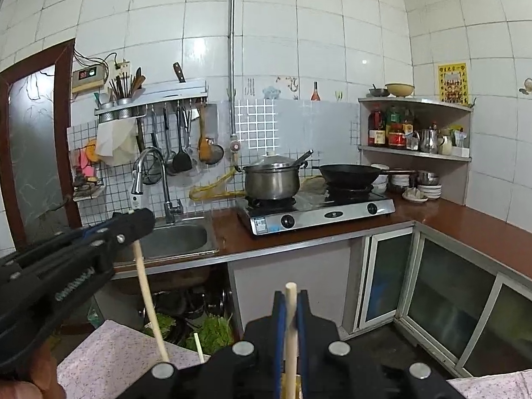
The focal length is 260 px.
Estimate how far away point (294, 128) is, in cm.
143.5
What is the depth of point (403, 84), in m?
1.242
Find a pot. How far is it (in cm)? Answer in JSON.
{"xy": [272, 177], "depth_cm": 107.2}
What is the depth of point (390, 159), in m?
1.638
